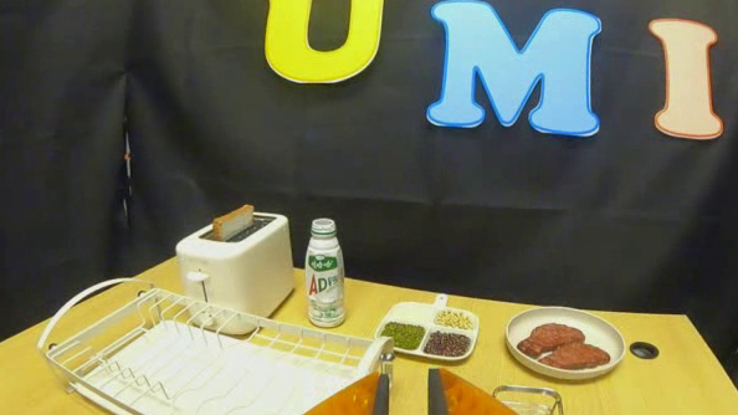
does the camera sit more than 28 centimetres from the spot at (415, 359)
yes

Depth reading at the spot at (706, 82), in centimetres? Digits only.
60.3

For this image, determine the depth of the spot at (319, 31). Report lengths in centimetres. Digits only.
82.0

Tell which is farther away: the spot at (157, 377) or the spot at (603, 307).
spot at (603, 307)

depth of the spot at (441, 162)
Report lengths in centimetres. Digits only.
81.6

Depth to the spot at (590, 144), please. Report lengths in centimetres. Digits only.
72.4

Please estimate how far the spot at (319, 31) lies from the spot at (590, 144). Report lengths in centimetres. Digits only.
63.9

What is the distance between the spot at (441, 162) and the spot at (706, 82), measured point to point, in centimetres? Digits only.
63.0

